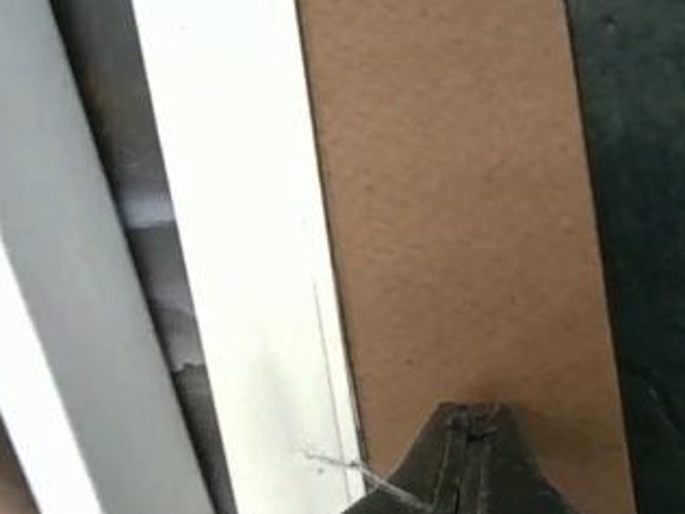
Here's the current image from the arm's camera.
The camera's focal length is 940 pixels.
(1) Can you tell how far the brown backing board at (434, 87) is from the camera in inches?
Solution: 5.3 inches.
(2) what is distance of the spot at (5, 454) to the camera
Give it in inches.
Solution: Roughly 7.4 inches from the viewpoint.
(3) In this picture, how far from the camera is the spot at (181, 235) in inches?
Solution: Its depth is about 6.2 inches.
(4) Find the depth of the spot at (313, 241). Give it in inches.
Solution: Approximately 5.9 inches.
